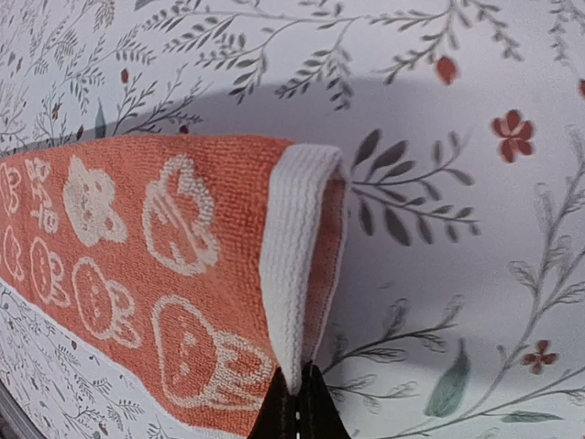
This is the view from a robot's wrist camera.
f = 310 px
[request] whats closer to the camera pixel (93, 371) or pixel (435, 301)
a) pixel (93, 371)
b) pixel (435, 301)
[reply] b
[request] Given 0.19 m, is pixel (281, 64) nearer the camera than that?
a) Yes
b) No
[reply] a
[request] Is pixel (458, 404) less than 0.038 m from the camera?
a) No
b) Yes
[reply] a
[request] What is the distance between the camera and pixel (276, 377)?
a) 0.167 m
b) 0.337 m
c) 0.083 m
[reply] c
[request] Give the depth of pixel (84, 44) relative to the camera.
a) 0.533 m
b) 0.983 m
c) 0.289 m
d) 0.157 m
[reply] d
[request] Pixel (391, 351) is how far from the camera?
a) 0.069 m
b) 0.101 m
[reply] b
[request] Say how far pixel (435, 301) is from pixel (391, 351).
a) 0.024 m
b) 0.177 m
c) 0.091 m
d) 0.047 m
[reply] a
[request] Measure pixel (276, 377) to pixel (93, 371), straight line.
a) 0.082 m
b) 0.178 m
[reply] b
